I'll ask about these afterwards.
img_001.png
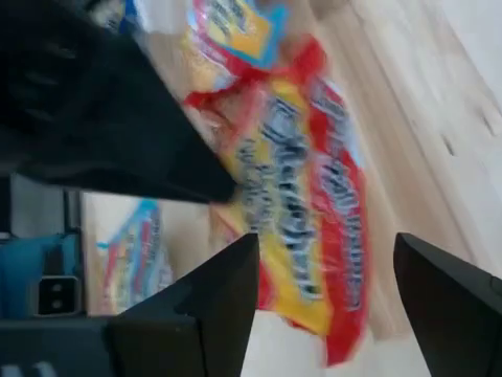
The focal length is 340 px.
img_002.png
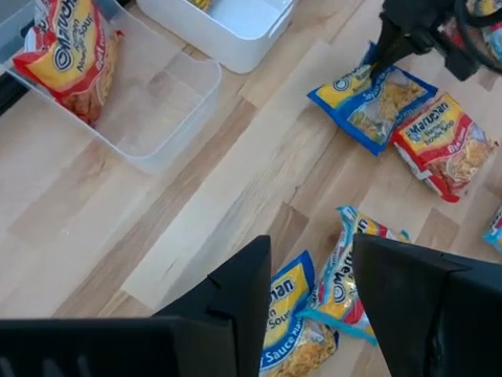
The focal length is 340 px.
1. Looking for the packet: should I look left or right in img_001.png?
Left.
